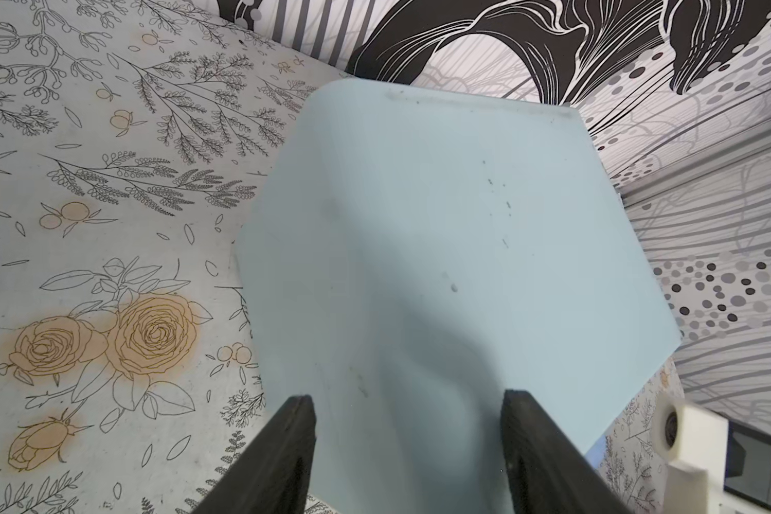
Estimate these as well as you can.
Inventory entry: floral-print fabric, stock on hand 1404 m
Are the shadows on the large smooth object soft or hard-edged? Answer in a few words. Soft, with blurred edges
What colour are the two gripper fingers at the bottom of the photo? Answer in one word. Black
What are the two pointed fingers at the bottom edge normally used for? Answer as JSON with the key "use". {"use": "gripping and picking up objects"}
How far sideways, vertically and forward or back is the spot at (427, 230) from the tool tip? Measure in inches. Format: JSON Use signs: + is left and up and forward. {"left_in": -0.3, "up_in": 1.4, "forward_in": 1.2}
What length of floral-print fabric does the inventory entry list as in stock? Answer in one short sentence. The entry lists 1404 m of floral-print fabric in stock.
